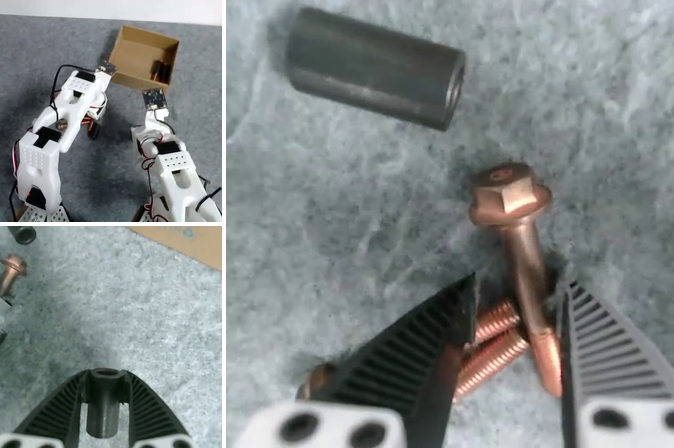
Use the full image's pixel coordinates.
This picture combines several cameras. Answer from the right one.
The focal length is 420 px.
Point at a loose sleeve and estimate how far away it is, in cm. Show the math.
Position in the image: (375, 67)
Opposite edges: (287, 43), (459, 91)
Span in pixels = sqrt((459 - 287)^2 + (91 - 43)^2) = 179 px
Real span: about 3.4 cm
Distance = focal length * real span / span in pixels = 420 * 3.4 / 179 = 8.0 cm
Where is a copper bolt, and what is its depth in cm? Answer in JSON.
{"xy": [514, 200], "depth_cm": 9.5}
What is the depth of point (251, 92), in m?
0.090
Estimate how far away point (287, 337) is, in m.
0.119
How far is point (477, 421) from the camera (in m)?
0.133
